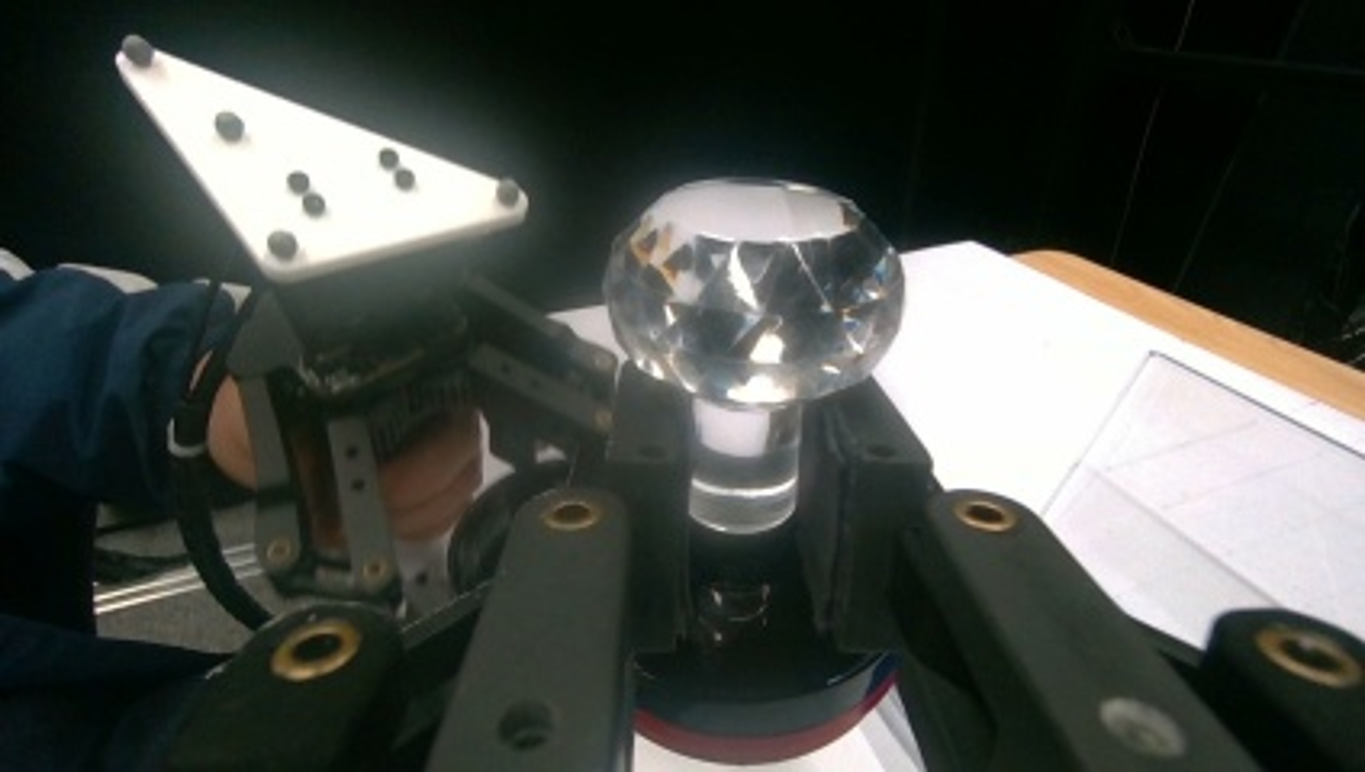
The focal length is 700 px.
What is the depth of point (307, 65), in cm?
92.5
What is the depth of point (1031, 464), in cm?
33.8
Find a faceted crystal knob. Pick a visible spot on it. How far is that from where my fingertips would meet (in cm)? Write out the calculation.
Where the fingertips would meet: at (736, 426), depth ≈ 11.2 cm
Faceted crystal knob: at (751, 284), depth ≈ 7.8 cm
Ahead = object depth − fingertip depth = 7.8 − 11.2 = -3.4 cm
Right of the fingertips ≈ -0.1 cm
Down from the fingertips ≈ -1.8 cm
Total distance = √(ahead² + right² + down²) = √((-3.4)² + (-0.1)² + (-1.8)²) = 3.8 cm
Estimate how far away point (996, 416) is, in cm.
37.5
